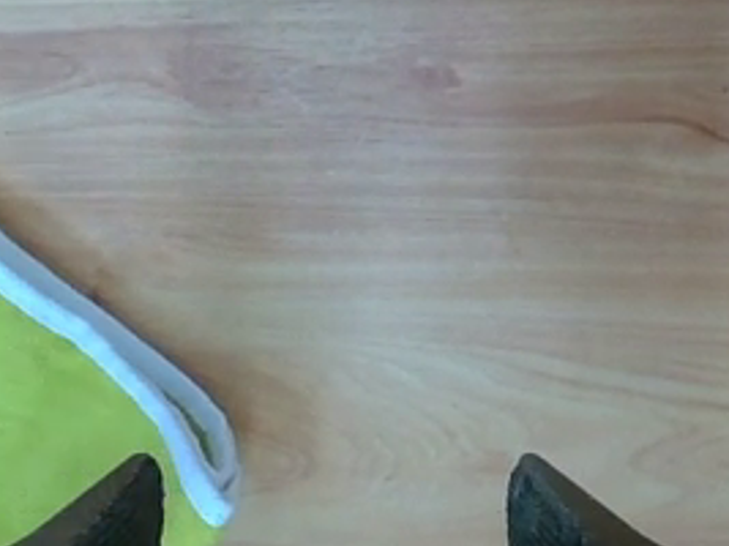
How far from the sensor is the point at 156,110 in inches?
9.31

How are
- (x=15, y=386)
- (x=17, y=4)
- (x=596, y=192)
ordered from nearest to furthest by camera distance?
(x=596, y=192) → (x=17, y=4) → (x=15, y=386)

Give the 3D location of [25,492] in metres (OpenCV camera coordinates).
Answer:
(-0.089, 0.058, 0.271)

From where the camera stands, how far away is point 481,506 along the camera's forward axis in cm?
25.0

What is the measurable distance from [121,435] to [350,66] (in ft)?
0.351

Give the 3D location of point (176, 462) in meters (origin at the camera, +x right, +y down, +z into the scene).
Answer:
(-0.045, 0.045, 0.248)

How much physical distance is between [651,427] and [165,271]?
0.383 ft

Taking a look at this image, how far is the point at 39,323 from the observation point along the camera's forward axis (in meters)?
0.251

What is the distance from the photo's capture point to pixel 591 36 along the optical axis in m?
0.204

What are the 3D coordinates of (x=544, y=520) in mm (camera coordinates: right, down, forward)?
(22, 30, 125)

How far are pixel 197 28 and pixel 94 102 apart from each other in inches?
1.25

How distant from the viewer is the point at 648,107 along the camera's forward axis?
0.675 feet

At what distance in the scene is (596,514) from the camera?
0.393 feet

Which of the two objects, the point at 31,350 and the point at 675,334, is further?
the point at 31,350

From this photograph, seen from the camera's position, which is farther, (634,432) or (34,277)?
(34,277)

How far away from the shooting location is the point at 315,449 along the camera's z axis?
258 millimetres

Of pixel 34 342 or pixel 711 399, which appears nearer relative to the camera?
pixel 711 399

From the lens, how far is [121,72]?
235mm

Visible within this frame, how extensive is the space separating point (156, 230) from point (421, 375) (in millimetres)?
70

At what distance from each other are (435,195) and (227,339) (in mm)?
64

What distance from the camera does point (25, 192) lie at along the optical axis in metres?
0.255

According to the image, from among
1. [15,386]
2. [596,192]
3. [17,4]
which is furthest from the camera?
[15,386]
